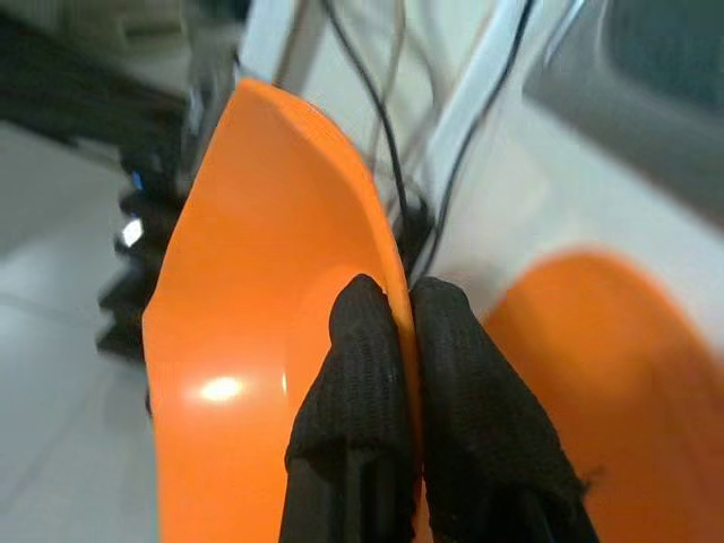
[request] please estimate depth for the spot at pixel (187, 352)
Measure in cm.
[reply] Its depth is about 24.2 cm.
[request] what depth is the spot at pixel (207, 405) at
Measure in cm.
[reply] Close to 23.5 cm.
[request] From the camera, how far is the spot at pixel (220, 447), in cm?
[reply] The camera is 22.5 cm from the spot at pixel (220, 447).
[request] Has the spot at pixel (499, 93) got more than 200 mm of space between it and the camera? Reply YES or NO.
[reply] YES
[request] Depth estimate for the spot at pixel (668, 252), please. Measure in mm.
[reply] Estimated at 176 mm.
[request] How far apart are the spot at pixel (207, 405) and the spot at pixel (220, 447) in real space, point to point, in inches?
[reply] About 0.9 in apart.
